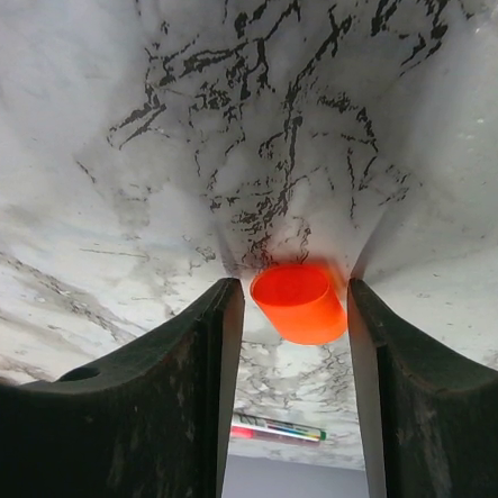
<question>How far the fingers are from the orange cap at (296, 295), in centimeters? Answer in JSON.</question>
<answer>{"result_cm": 1.2}</answer>
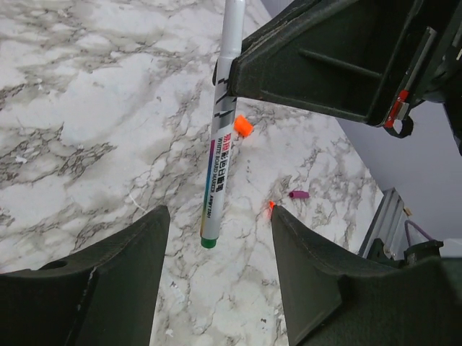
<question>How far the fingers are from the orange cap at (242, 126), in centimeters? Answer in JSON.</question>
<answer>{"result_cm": 32.6}</answer>
